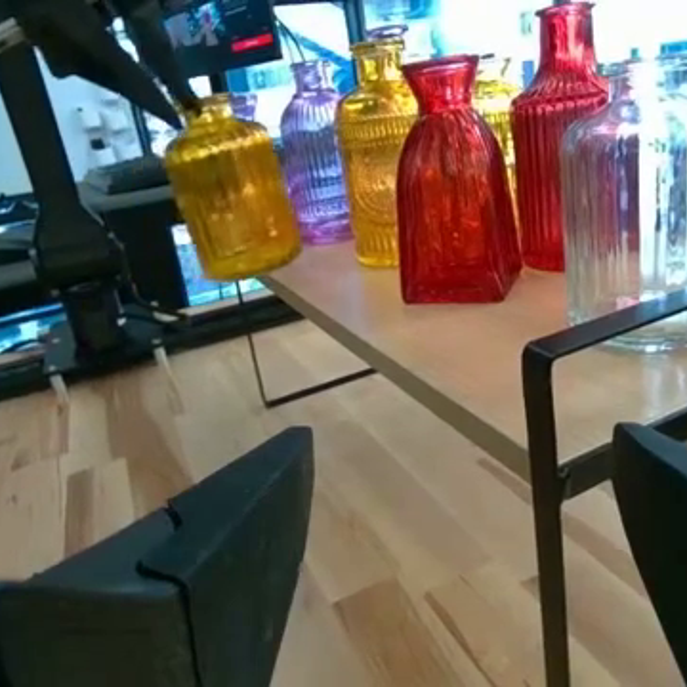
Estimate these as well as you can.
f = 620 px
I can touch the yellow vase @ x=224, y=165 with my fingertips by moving 108 mm to the left, 31 mm up and 243 mm forward.
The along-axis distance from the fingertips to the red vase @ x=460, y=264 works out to 193 mm.
